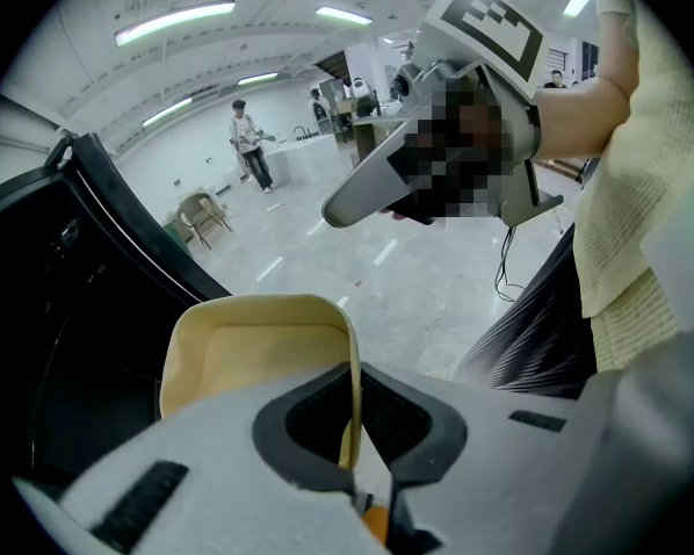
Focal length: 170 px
What distance is the surface at (229, 194) from the camera at (feet)? A rough figure will do. Write numbers in words.
twelve feet
Roughly how far is the surface at (369, 143) from the surface at (238, 333) in the actual scene (feet)? A rough figure will do. Write numbers in words.
nine feet
What's the z-distance of the surface at (345, 262) from the camera (feet)? A rough figure will do. Write numbers in words.
four feet
